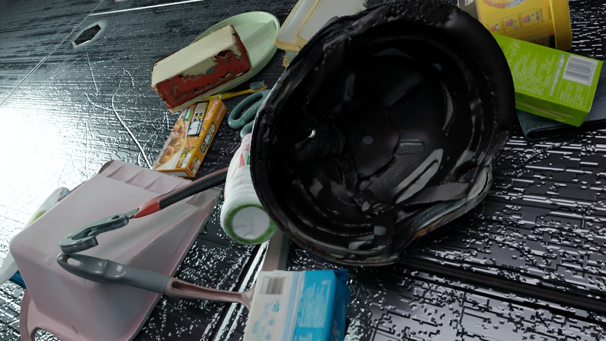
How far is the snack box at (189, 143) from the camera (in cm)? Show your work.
Opposite edges: (214, 99), (176, 175)
Physical size ≈ 14.3 cm
Apparent size = √((214 - 176)² + (175 - 99)²) = 85 px
Focal length ≈ 430 px
Depth = focal length × physical size / apparent size = 430 × 14.3 / 85 = 72.3 cm
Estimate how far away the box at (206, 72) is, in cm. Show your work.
Opposite edges: (154, 91), (243, 44)
Physical size ≈ 17.5 cm
Apparent size = √((243 - 154)² + (91 - 44)²) = 101 px
Depth = focal length × physical size / apparent size = 430 × 17.5 / 101 = 74.5 cm
